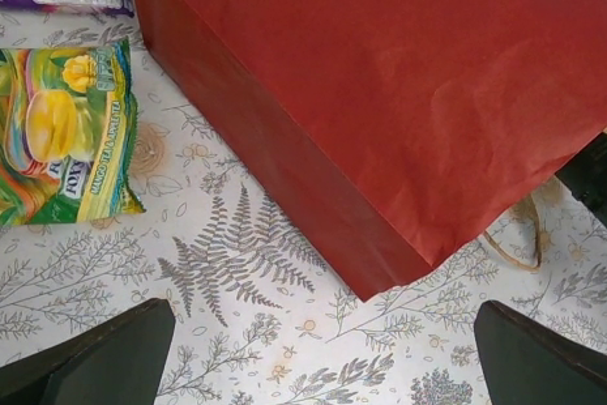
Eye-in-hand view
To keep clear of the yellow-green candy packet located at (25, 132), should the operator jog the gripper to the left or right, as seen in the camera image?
right
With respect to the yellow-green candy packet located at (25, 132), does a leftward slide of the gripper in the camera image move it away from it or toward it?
toward it
